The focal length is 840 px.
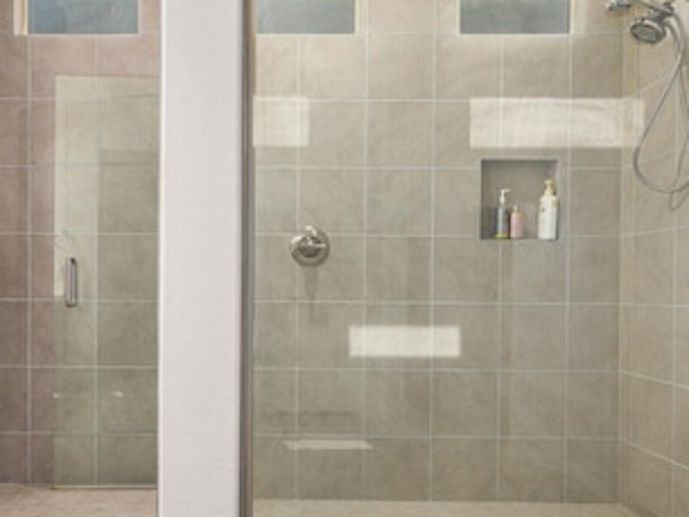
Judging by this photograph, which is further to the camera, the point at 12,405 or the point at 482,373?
the point at 12,405

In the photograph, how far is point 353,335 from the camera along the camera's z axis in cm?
227

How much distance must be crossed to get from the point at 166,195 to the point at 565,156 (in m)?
1.07

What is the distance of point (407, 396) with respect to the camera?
2286 mm

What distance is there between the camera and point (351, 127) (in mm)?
2257

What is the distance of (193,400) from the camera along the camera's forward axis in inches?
84.3

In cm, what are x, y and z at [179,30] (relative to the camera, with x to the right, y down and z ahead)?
(-43, -58, 214)

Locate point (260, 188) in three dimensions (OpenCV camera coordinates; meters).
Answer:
(-0.22, -0.18, 2.22)

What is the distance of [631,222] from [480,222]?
16.1 inches

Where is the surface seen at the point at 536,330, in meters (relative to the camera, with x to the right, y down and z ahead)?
(0.51, 0.20, 2.31)

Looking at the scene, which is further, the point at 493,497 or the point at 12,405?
the point at 12,405

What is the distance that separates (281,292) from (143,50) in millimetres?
1727

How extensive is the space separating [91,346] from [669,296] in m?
2.00

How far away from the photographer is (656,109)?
234 cm

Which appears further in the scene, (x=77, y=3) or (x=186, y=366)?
(x=77, y=3)

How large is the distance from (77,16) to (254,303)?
196cm

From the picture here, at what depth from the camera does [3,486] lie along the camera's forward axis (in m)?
3.30

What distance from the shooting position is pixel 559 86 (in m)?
2.31

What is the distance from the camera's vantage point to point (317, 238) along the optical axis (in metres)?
2.24

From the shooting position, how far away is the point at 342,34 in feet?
7.39

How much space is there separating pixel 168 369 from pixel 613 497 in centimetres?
127
